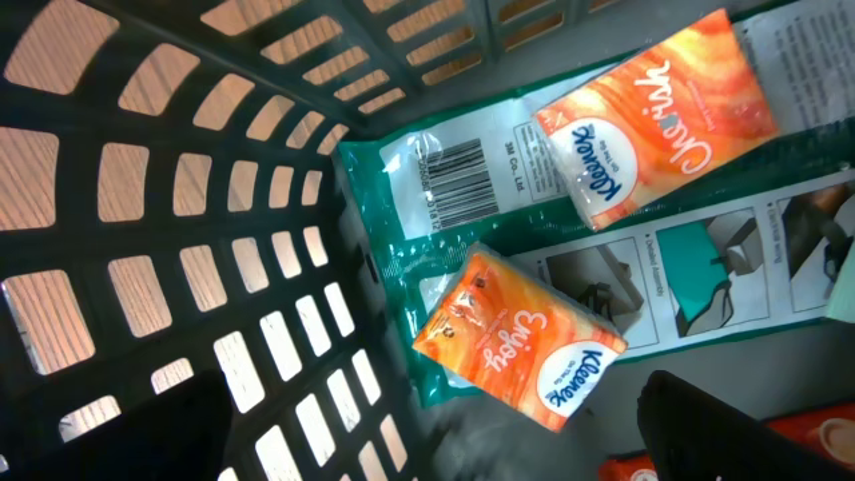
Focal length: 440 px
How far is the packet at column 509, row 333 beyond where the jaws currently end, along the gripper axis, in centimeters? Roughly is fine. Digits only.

7

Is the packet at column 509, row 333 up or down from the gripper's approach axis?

down

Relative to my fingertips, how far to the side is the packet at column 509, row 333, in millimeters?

33 to the right

